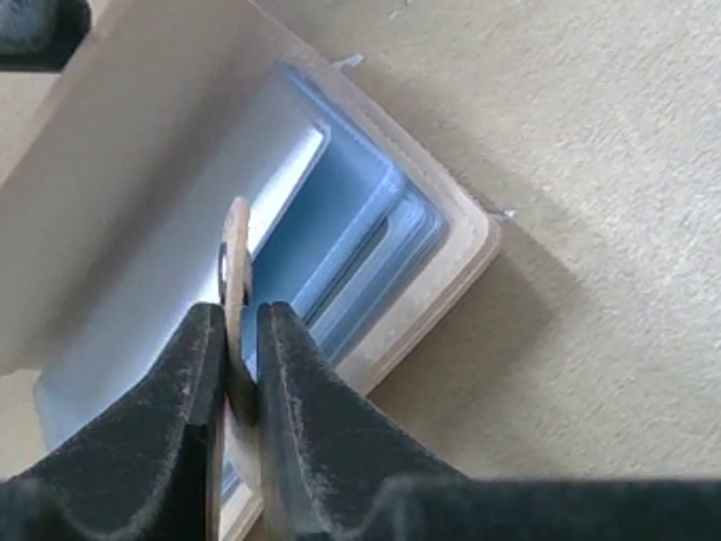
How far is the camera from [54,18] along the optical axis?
136mm

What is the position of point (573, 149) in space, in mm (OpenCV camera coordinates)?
(38, -22, 172)

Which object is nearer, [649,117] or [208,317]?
[208,317]

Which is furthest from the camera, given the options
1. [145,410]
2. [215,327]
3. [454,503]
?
[215,327]

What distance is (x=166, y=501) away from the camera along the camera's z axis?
7.2cm

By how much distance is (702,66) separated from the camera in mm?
162

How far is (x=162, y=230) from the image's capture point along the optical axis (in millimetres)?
202

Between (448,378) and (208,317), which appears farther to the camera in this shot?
(448,378)

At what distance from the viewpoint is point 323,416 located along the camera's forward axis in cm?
9.6

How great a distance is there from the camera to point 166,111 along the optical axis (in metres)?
0.19

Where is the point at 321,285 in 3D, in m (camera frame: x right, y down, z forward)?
(-0.008, 0.003, 0.169)

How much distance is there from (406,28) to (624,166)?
0.197 ft

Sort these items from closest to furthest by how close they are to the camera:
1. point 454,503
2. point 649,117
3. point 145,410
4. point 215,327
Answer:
point 454,503, point 145,410, point 215,327, point 649,117

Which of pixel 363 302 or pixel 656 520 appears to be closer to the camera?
pixel 656 520

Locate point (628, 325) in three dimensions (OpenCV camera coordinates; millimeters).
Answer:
(44, 9, 160)

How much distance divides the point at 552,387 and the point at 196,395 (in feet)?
0.27

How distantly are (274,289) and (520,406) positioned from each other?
49 millimetres

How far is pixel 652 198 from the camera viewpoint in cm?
16.2

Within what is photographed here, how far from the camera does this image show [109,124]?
18.6cm

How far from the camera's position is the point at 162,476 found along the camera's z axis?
0.08m

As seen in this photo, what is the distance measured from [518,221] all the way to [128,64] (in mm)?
83

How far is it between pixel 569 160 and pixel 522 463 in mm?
55

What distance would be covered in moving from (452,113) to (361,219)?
0.123 feet
